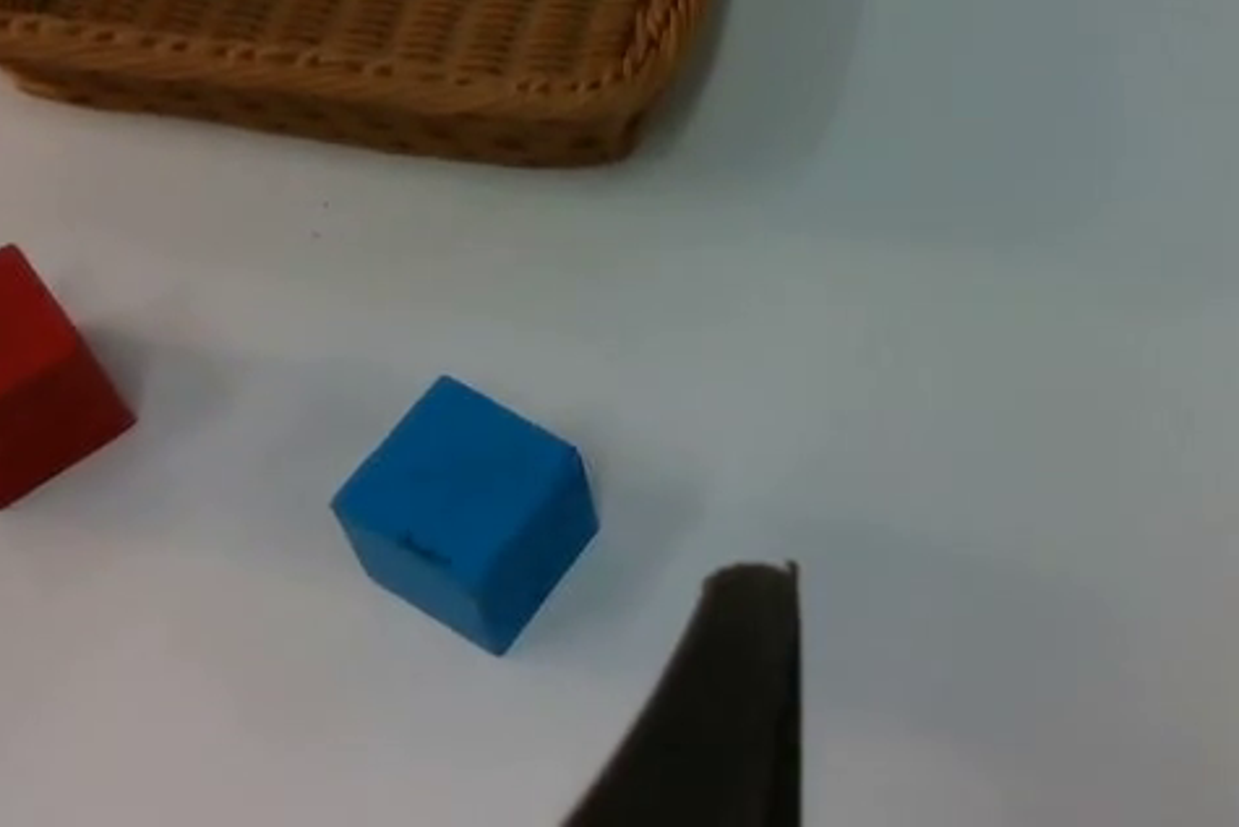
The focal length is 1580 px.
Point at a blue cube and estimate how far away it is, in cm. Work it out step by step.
Pixel: (468, 512)
Opposite edges: (381, 442), (560, 578)
Apparent size = sqrt((560 - 381)^2 + (578 - 442)^2) = 225 px
Real size ≈ 6.5 cm
Distance = focal length * real size / apparent size = 1580 * 6.5 / 225 = 45.6 cm
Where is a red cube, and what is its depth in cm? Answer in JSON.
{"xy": [24, 374], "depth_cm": 46.3}
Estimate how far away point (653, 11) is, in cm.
52.0
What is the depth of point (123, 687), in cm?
45.5
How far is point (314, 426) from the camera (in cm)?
50.5
